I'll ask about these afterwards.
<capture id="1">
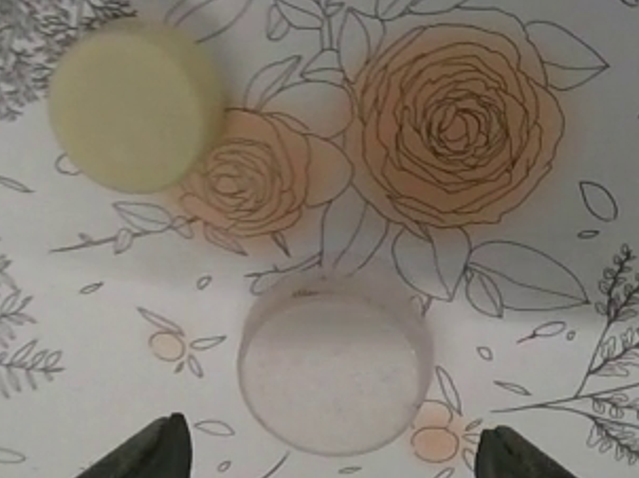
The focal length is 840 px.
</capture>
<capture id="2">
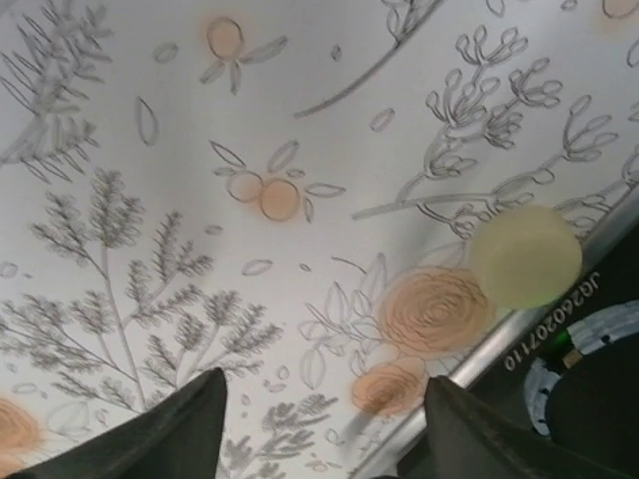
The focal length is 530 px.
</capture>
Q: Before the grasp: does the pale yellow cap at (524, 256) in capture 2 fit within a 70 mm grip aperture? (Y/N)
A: Y
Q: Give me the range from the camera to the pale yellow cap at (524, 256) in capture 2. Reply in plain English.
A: I'd say 149 mm.
